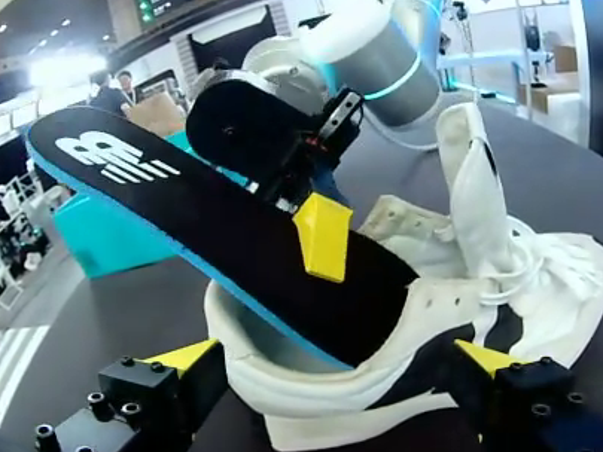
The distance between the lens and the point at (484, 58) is 1.809 meters.
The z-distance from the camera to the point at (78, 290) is 0.472 meters.
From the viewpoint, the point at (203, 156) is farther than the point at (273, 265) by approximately 0.080 meters.
